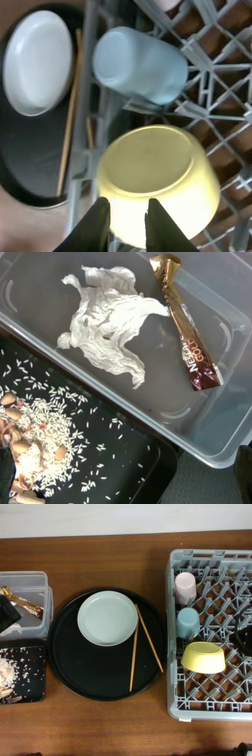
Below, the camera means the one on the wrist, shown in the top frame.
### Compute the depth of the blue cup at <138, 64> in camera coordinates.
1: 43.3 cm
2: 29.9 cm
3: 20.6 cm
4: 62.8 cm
3: 20.6 cm

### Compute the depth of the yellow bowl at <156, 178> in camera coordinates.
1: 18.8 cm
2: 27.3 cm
1: 18.8 cm

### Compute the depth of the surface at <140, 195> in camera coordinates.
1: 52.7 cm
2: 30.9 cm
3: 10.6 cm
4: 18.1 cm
4: 18.1 cm

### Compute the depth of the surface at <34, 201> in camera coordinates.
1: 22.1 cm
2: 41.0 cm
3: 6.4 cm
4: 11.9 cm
2: 41.0 cm

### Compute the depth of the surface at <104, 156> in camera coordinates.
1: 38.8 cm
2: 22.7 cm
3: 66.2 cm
2: 22.7 cm

